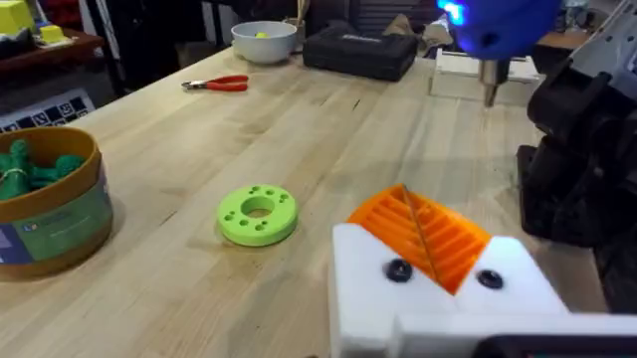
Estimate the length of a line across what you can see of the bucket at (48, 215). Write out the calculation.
True size ≈ 15.5 cm
Edges: (56, 127), (56, 272)
Size in the image = 272 - 127 = 145 px
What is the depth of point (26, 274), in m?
0.34
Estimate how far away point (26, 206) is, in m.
0.30
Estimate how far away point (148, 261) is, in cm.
36.9
